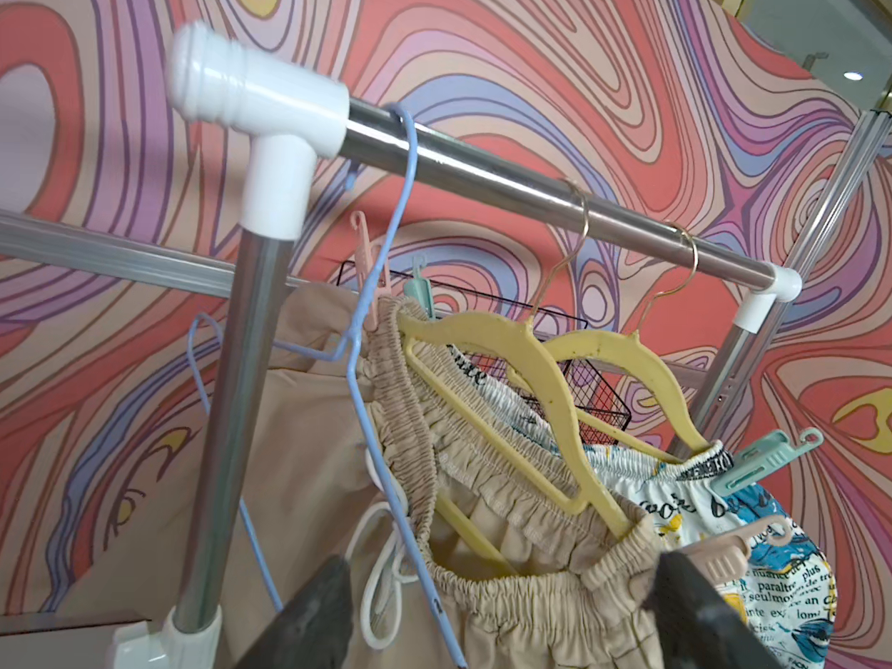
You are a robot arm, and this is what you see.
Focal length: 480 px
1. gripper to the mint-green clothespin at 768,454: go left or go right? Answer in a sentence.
To bring the tool in line with the mint-green clothespin at 768,454, nudge it right.
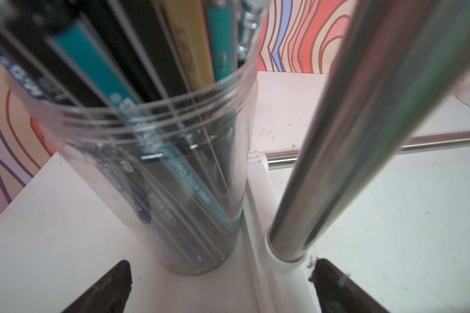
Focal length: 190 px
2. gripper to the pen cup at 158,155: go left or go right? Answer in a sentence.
To bring the tool in line with the pen cup at 158,155, nudge it left.
